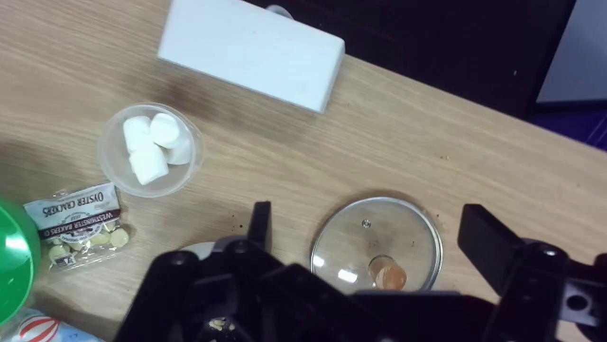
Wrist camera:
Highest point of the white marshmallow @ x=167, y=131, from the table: 6.1 cm
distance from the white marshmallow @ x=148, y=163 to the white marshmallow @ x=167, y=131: 3.5 cm
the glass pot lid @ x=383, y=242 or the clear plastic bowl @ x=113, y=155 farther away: the glass pot lid
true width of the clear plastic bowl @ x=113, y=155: 9.2 cm
